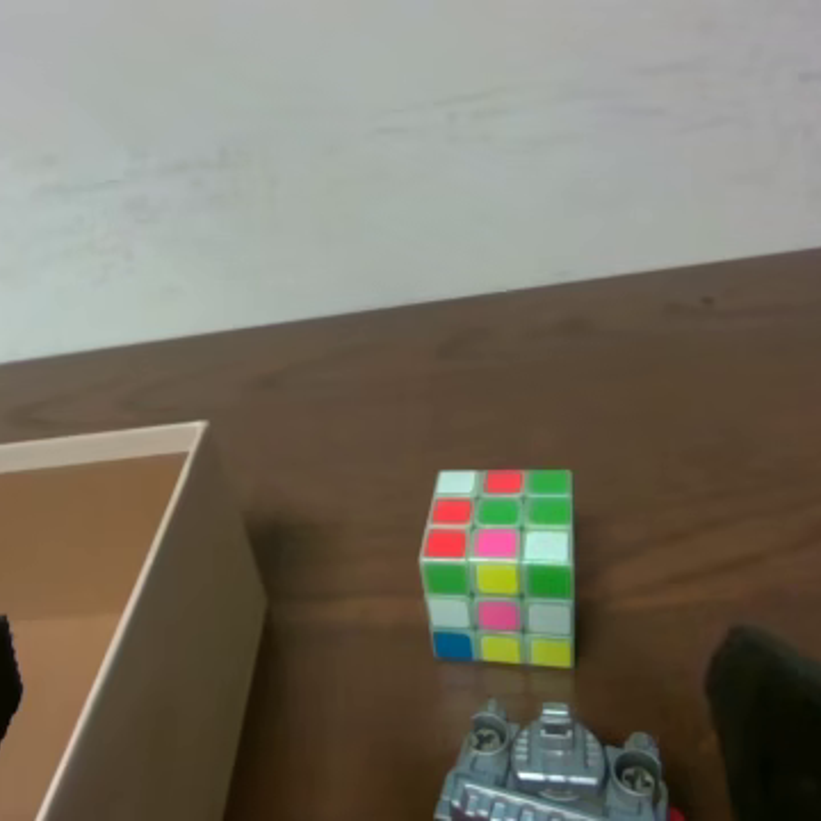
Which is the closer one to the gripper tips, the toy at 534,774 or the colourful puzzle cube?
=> The toy.
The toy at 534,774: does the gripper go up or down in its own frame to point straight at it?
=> Down.
